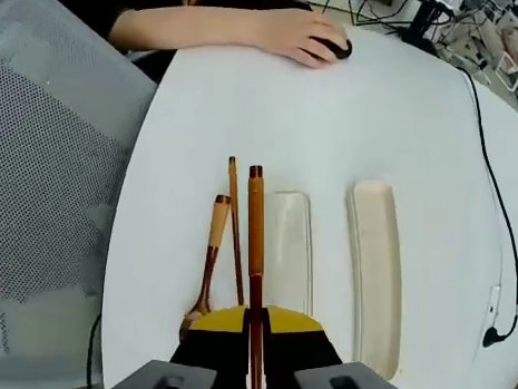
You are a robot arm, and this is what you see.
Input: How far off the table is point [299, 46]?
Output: Its height is 2.8 centimetres.
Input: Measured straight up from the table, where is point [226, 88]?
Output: Its height is 0.0 centimetres.
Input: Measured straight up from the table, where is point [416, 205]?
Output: It's 0.0 centimetres up.
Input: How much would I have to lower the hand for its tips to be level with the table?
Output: I'd estimate 10.9 centimetres.
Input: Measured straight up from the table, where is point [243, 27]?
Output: Its height is 3.5 centimetres.
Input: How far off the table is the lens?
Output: The camera is at 24.6 centimetres.
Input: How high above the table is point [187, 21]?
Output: It's 4.5 centimetres up.
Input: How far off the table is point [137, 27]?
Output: Its height is 5.2 centimetres.
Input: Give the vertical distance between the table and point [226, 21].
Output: It's 4.1 centimetres up.
